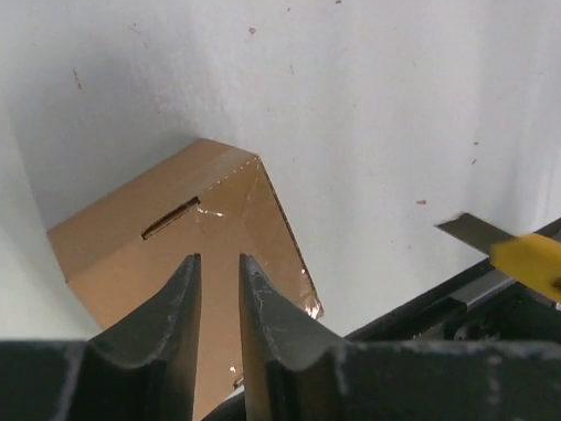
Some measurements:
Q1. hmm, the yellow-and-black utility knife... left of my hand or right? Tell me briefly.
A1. Going by the photo, right.

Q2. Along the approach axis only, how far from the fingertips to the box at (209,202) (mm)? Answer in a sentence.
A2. That'd be 44mm.

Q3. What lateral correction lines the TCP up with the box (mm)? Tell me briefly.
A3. 5mm to the left, approximately.

